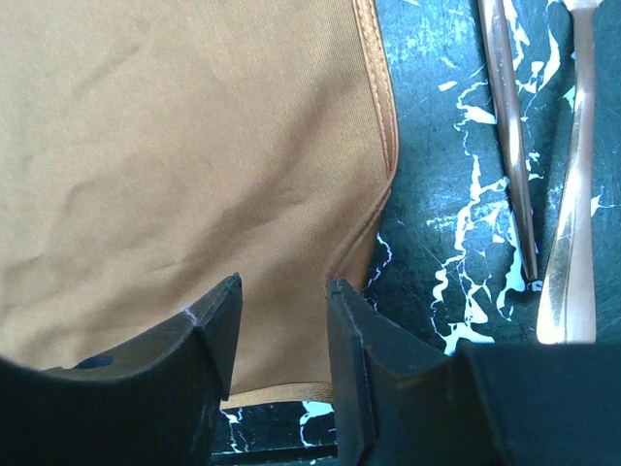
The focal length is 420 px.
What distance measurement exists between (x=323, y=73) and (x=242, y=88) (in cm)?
3.4

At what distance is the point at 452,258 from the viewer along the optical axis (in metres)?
0.17

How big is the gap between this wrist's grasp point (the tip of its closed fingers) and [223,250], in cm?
5.1

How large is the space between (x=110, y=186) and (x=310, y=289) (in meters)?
0.10

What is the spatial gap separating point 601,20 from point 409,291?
0.383ft

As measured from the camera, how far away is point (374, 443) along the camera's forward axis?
6.4 centimetres

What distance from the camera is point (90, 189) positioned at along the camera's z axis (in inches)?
7.65

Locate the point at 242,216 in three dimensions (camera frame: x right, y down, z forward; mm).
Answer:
(-30, -7, 184)

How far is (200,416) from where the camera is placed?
0.295ft

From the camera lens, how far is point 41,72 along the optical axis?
7.27 inches

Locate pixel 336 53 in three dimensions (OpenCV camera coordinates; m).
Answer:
(0.010, -0.068, 0.161)

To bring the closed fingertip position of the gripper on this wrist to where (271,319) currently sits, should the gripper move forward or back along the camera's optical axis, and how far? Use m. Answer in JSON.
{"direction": "forward", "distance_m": 0.044}

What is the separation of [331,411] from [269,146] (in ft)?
0.41

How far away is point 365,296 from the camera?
0.18 metres

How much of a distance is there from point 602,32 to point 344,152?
96 millimetres

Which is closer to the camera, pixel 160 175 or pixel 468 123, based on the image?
pixel 468 123

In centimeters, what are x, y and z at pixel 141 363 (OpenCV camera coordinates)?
(-3.0, 2.3, 7.2)

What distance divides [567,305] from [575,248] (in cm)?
2.3

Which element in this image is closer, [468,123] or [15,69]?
[468,123]

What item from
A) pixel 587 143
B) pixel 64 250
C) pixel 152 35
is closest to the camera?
pixel 587 143

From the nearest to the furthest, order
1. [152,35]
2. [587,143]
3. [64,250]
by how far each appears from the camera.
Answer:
[587,143], [152,35], [64,250]

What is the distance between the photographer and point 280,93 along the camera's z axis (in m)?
0.17

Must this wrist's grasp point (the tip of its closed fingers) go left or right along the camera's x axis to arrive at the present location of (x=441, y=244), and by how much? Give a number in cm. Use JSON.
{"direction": "right", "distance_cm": 6.4}

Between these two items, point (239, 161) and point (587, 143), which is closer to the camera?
point (587, 143)

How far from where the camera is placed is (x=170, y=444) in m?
0.07

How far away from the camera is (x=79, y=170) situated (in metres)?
0.19

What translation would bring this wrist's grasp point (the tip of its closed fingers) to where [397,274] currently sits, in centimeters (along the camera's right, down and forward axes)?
(4.7, -0.2, 2.8)
